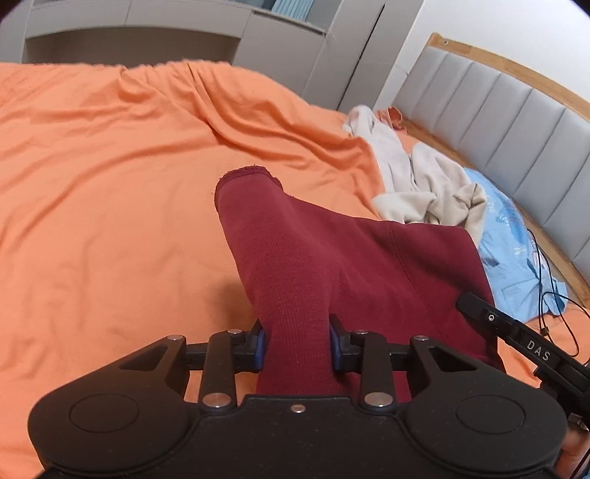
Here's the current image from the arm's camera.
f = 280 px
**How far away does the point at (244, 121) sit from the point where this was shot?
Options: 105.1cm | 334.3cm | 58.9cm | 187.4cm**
58.9cm

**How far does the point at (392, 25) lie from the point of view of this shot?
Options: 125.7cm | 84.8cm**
125.7cm

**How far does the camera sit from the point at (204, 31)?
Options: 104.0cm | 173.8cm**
104.0cm

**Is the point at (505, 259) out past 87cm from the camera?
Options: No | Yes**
No

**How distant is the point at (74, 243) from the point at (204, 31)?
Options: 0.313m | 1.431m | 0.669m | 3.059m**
1.431m

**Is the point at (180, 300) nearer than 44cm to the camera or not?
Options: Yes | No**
Yes

